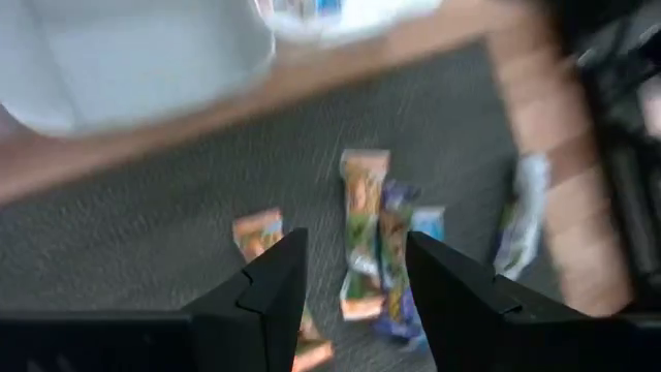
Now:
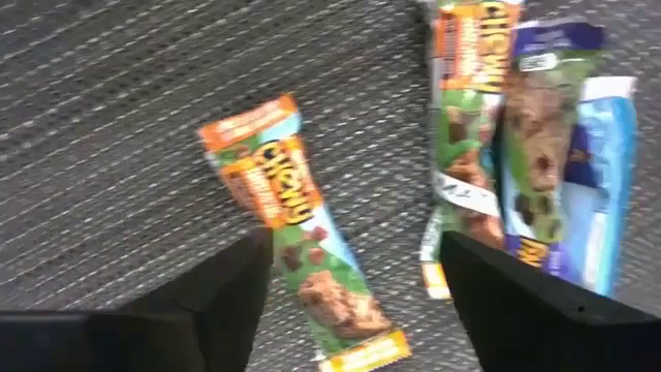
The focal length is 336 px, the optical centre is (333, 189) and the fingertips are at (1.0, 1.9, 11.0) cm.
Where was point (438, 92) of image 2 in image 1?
[348, 213]
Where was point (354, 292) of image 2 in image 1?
[304, 317]
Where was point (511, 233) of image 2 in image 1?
[385, 285]
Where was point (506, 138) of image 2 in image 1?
[381, 237]
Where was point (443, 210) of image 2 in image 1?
[350, 272]
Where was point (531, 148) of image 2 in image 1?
[391, 241]
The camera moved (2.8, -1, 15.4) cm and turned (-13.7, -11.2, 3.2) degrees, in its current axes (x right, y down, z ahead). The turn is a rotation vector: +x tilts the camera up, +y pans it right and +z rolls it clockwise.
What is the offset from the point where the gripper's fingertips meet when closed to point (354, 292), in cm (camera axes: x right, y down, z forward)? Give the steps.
Match in image 1: (304, 317)
Lens distortion: small
With the camera's turn undone = (304, 317) rotated by (13.7, 11.2, -3.2) degrees = (375, 231)
Disparity in y = 231 - 292 = -61 px
Pixels from centre = 231 - 189 = 42 px
Depth = (focal length * move down - pixels from centre * move ahead) / disparity = (336 * (-1) - 42 * 15.4) / (-61) = (-336 - 646.8) / (-61) = -982.8 / (-61) = 16.1 cm
Right of the camera = (x - centre x) * depth / focal length = (354 - 333) * 16.1 / 336 = 1.0 cm
Down from the camera = (y - centre y) * depth / focal length = (292 - 189) * 16.1 / 336 = 4.9 cm
From the fingertips = (right, down, depth) - fingertips = (1.0, 4.9, 16.1) - (1.0, 1.9, 11.0) = (0.0, 3.0, 5.1) cm
Between the fingers? no
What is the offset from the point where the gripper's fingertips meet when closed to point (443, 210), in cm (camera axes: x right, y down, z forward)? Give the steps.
Match in image 1: (350, 272)
Lens distortion: small
With the camera's turn undone = (350, 272) rotated by (13.7, 11.2, -3.2) degrees = (419, 188)
Disparity in x = 419 - 443 = -24 px
Pixels from centre = 419 - 333 = 86 px
Depth = (focal length * move right - pixels from centre * move ahead) / disparity = (336 * 2.8 - 86 * 15.4) / (-24) = (940.8 - 1324.4) / (-24) = -383.6 / (-24) = 16.0 cm
Right of the camera = (x - centre x) * depth / focal length = (443 - 333) * 16.0 / 336 = 5.2 cm
Down from the camera = (y - centre y) * depth / focal length = (210 - 189) * 16.0 / 336 = 1.0 cm
From the fingertips = (right, down, depth) - fingertips = (5.2, 1.0, 16.0) - (1.0, 1.9, 11.0) = (4.2, -0.9, 5.0) cm
Between the fingers? no
